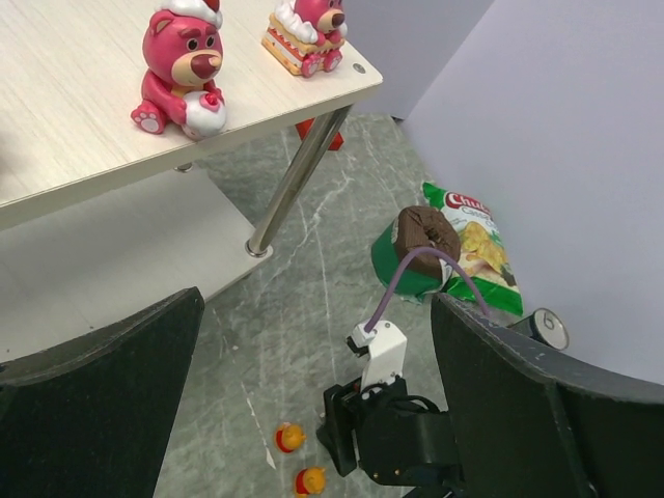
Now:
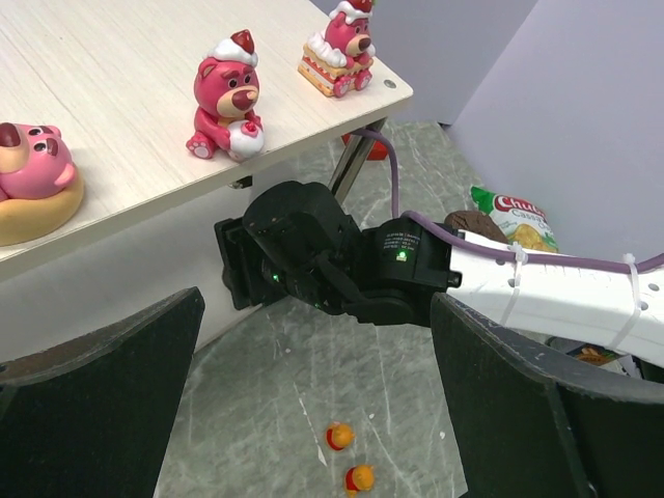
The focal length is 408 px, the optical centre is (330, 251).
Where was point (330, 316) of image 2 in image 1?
[280, 312]
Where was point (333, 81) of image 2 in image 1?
[302, 58]
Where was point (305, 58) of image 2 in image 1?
[271, 30]
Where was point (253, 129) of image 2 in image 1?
[214, 102]
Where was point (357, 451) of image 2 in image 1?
[307, 452]
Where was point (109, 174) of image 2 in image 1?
[29, 144]
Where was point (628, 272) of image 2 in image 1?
moved
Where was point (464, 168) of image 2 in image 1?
[416, 164]
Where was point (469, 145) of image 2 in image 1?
[421, 141]
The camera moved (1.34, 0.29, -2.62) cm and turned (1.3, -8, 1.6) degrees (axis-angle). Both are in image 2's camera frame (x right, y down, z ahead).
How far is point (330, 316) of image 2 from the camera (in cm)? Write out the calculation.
In image 1: (280, 312)
Lens distortion: small
With the camera's turn undone = (280, 312) rotated by (-1.3, 8, -1.6) degrees = (339, 322)
Disparity in x = 339 - 330 = 9 px, too small to triangulate
Depth by eye ≈ 60.9 cm
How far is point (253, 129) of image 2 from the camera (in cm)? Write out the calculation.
In image 1: (214, 102)
Lens distortion: small
With the camera's turn undone = (214, 102) rotated by (-1.3, 8, -1.6) degrees = (270, 119)
Disparity in x = 270 - 253 = 17 px
Pixels from centre = 270 - 330 = -60 px
Depth = (focal length × move right - pixels from centre × move ahead) / disparity = (408 × 1.34 - (-60) × (-2.62)) / 17 = (546.72 - 157.2) / 17 = 389.52 / 17 = 22.9 cm
